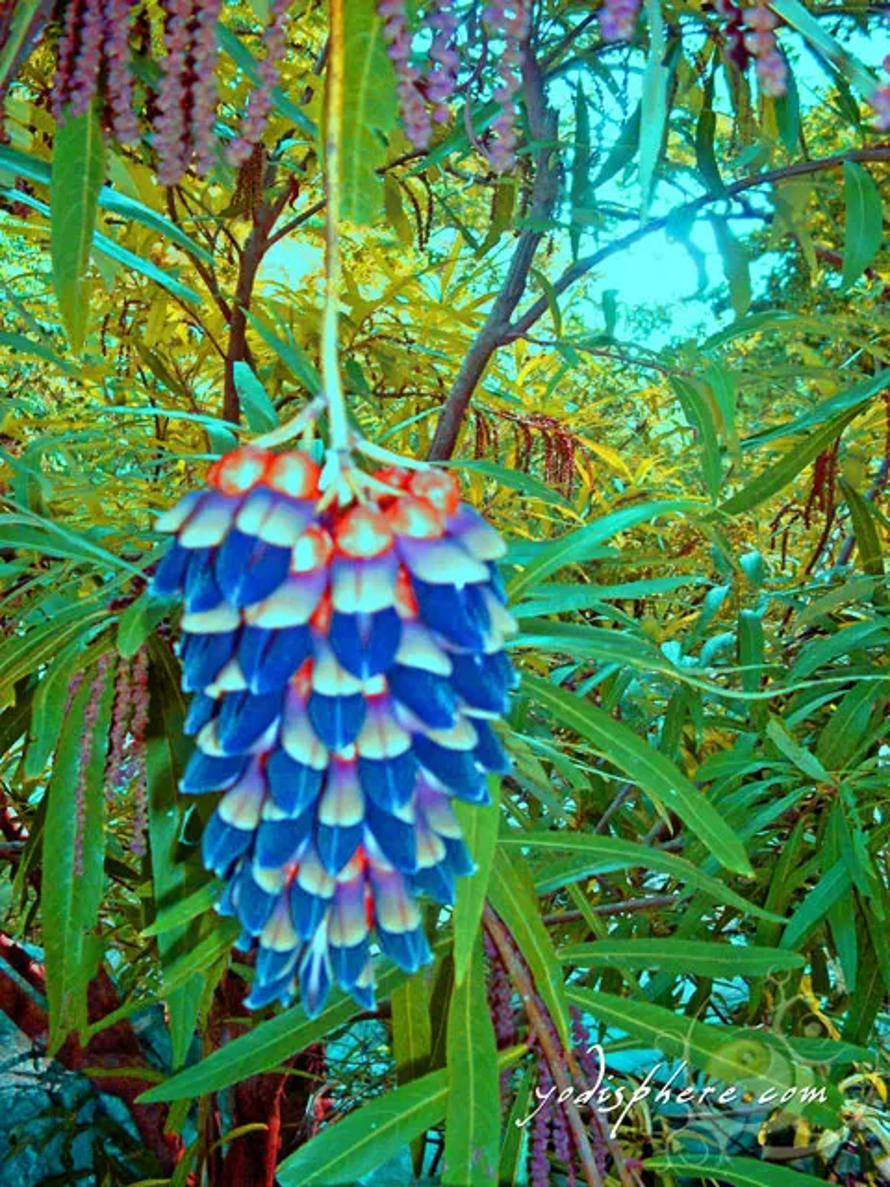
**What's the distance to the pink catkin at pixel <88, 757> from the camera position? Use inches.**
~25.1 inches

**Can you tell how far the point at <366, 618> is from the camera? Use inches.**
~16.4 inches

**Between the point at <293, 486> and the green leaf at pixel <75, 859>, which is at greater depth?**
the green leaf at pixel <75, 859>

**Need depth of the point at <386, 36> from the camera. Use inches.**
~16.7 inches

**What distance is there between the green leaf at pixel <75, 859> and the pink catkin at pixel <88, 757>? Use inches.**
~1.6 inches

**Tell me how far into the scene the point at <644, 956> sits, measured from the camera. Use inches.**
~26.6 inches

